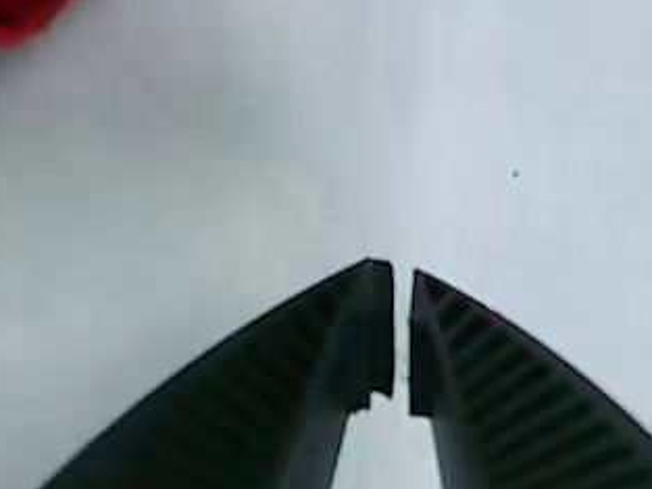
Distance from camera: which is greater, the spot at pixel x=182, y=182 or the spot at pixel x=484, y=365?
=> The spot at pixel x=182, y=182
Find the distance between the spot at pixel x=305, y=404 and the camera. A rough figure will do.
=> 106 millimetres
270 millimetres — is the spot at pixel x=330, y=448 closer than that to the camera? (yes/no)
=> Yes
I need to know which of the spot at pixel x=340, y=369 and the spot at pixel x=430, y=34 is farther from the camera.
=> The spot at pixel x=430, y=34
